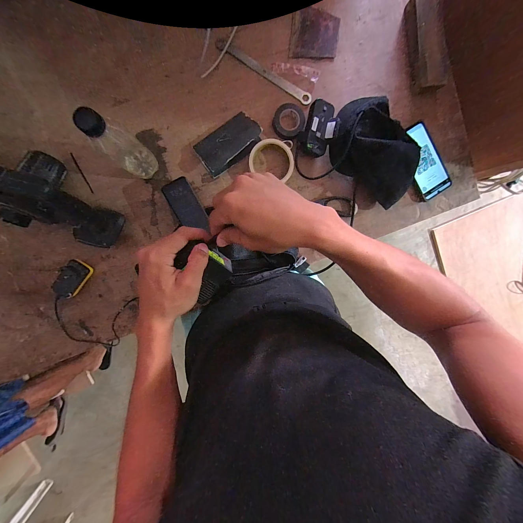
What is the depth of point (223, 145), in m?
0.45
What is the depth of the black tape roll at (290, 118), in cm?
47.4
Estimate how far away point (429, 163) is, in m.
0.51
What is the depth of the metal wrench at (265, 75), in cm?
46.3
